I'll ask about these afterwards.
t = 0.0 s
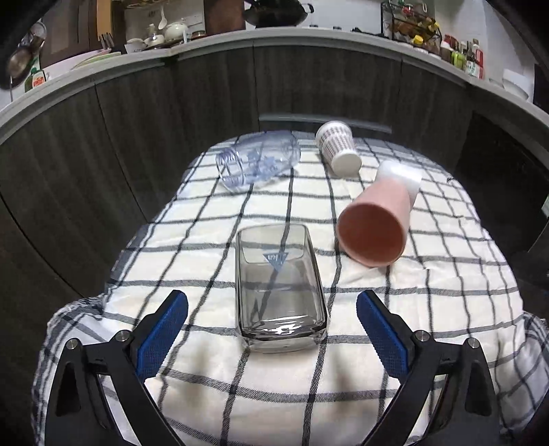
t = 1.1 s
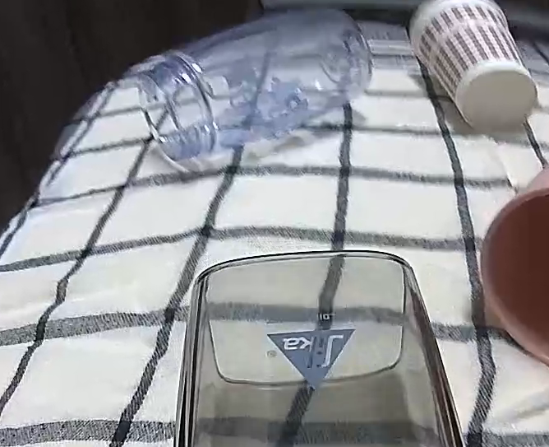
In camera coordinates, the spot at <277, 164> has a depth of 28 centimetres.
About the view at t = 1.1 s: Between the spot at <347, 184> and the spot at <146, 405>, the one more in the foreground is the spot at <146, 405>.
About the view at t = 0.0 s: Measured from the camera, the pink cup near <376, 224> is 20 centimetres away.
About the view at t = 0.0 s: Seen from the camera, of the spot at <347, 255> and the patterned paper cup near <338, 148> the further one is the patterned paper cup near <338, 148>.
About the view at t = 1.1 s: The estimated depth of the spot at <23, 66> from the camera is 80 centimetres.
